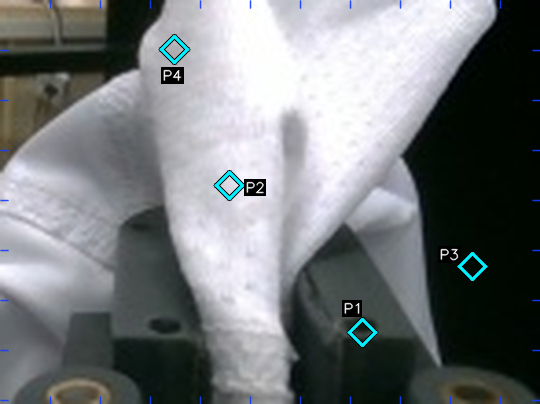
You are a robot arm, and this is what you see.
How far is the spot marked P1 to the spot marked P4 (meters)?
0.040 meters

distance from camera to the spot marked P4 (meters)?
0.097 meters

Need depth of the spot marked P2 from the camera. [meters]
0.090 meters

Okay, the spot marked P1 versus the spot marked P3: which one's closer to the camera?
The spot marked P1

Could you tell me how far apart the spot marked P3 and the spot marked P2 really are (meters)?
1.336 meters

